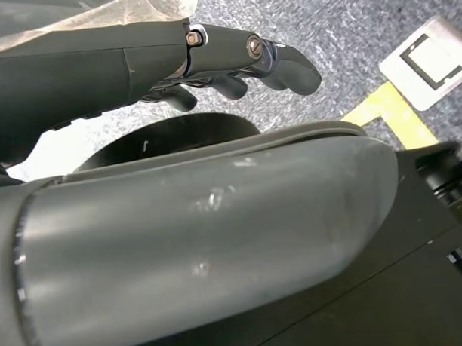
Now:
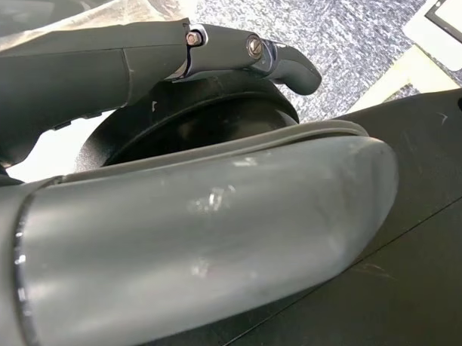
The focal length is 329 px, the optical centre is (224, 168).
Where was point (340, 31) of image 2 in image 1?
[322, 58]
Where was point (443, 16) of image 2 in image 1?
[415, 59]
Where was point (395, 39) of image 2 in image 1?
[372, 73]
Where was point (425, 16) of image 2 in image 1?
[400, 56]
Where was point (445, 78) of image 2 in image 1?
[412, 116]
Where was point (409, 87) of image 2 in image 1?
[380, 119]
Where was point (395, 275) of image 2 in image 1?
[345, 324]
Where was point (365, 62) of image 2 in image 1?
[342, 91]
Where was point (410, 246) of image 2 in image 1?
[360, 298]
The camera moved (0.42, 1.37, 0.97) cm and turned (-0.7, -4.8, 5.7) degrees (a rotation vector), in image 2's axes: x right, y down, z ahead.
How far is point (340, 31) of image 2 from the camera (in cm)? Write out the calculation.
In image 1: (322, 58)
Lens distortion: small
With the camera's turn undone = (322, 58) rotated by (0.7, 4.8, -5.7) degrees = (341, 39)
Parallax in y = 39 − 31 = 8 px, too small to triangulate
Depth by eye ≈ 61.2 cm
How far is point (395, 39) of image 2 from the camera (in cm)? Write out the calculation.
In image 1: (372, 73)
Lens distortion: small
With the camera's turn undone = (372, 73) rotated by (0.7, 4.8, -5.7) degrees = (396, 48)
Parallax in y = 48 − 39 = 9 px, too small to triangulate
Depth by eye ≈ 55.0 cm
